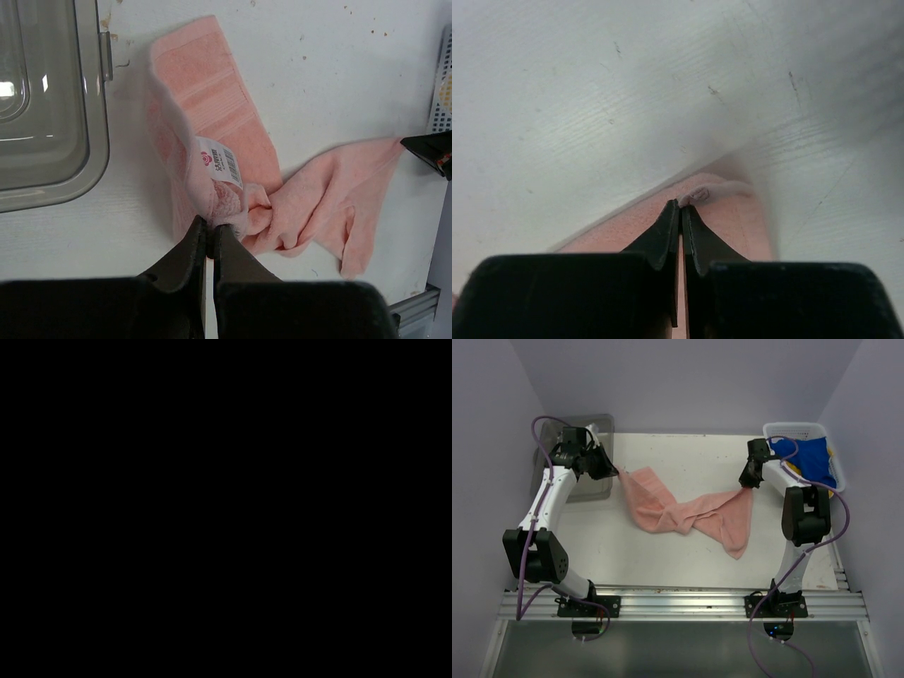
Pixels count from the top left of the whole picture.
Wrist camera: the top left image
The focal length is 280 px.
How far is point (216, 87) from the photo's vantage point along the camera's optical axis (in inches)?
13.62

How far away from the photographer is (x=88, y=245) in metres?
0.305

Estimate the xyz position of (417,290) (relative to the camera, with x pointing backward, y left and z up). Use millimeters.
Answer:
(-715, -490, -312)

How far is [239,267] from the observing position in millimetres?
81

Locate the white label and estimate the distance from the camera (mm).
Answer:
(221, 159), 171 mm

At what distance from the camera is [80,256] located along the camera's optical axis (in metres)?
0.302

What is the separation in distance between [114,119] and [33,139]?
7.7 centimetres

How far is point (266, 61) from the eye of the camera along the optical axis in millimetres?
374

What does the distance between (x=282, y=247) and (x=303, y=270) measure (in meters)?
0.088

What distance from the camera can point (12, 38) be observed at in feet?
0.794

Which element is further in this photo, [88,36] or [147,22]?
[147,22]

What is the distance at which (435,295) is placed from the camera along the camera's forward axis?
760mm

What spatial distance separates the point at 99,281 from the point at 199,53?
0.333 meters

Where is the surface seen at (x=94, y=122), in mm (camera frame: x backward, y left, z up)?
(-210, 104, 38)

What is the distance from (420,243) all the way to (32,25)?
2.756ft

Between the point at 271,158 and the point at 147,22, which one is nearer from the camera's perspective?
the point at 147,22

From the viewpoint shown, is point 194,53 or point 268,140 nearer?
point 194,53

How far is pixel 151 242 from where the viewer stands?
33.9 cm
